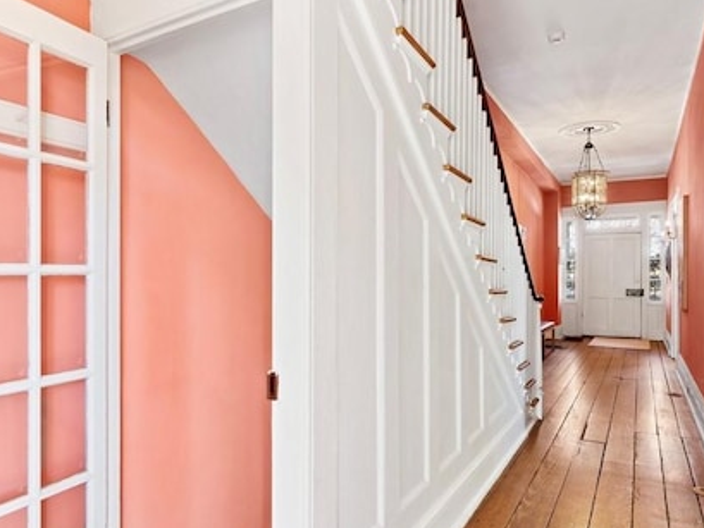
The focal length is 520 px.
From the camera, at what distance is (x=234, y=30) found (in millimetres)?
1766

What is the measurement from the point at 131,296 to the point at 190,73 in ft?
3.07

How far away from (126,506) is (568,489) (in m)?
2.18

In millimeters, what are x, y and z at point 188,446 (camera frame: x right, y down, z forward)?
(-707, 787, 2155)

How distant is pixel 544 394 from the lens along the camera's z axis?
4890 millimetres

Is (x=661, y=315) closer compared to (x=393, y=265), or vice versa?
(x=393, y=265)

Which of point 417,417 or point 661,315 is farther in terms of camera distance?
point 661,315

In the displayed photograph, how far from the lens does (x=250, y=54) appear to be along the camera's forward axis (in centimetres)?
184

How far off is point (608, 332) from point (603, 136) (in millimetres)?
4369

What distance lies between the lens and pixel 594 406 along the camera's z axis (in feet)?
14.6

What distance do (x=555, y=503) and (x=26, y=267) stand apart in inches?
99.7

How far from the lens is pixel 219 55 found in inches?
75.2

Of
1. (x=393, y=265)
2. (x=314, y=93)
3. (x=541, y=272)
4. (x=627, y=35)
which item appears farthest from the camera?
(x=541, y=272)

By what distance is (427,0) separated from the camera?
2204 mm

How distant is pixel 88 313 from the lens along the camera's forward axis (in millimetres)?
1850

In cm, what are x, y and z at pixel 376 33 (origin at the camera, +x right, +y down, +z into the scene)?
(7, -76, 174)

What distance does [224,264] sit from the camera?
2.15 meters

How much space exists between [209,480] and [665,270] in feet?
28.6

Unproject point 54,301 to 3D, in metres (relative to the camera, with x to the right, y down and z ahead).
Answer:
(-1.06, 0.13, 1.77)

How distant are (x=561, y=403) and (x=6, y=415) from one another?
4.25 m

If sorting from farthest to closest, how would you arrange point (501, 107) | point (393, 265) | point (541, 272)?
point (541, 272)
point (501, 107)
point (393, 265)

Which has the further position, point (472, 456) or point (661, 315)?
point (661, 315)

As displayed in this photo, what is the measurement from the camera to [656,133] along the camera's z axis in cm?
668
